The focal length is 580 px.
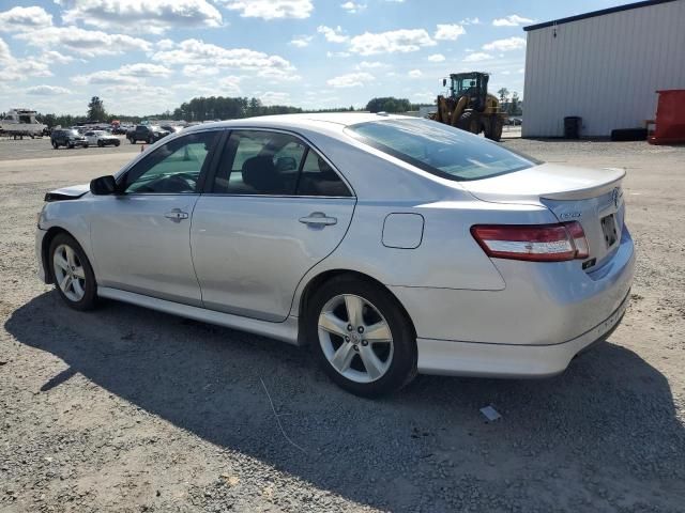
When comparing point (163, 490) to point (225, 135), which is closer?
point (163, 490)

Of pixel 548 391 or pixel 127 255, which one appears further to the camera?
pixel 127 255

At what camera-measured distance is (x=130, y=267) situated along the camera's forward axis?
4414mm

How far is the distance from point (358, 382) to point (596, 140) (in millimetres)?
30433

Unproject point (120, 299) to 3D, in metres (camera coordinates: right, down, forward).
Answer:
(-1.77, 0.34, 4.58)

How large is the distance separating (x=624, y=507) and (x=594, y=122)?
111 ft

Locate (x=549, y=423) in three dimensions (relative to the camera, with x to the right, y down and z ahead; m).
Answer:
(1.11, 0.90, 3.09)

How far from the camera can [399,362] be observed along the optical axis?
3.15 metres

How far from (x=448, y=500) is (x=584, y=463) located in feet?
2.38

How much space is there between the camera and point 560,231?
275 cm

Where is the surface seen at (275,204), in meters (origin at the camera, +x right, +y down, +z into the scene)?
(-0.41, -0.32, 3.56)

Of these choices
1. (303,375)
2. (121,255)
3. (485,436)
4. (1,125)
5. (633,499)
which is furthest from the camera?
(1,125)

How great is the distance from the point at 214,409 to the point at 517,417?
5.64 ft

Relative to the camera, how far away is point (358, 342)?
332 cm

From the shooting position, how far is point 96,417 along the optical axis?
3316 mm

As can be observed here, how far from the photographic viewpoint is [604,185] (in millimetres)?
3170

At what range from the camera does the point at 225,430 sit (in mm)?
3148

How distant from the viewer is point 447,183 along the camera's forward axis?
9.99 feet

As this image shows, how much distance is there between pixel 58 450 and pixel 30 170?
22.0 meters

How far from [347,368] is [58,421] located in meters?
1.68

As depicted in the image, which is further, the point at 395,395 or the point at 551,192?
the point at 395,395

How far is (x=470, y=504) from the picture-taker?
8.15 ft

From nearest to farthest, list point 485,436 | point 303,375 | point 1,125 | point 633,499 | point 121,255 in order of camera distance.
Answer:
point 633,499 → point 485,436 → point 303,375 → point 121,255 → point 1,125
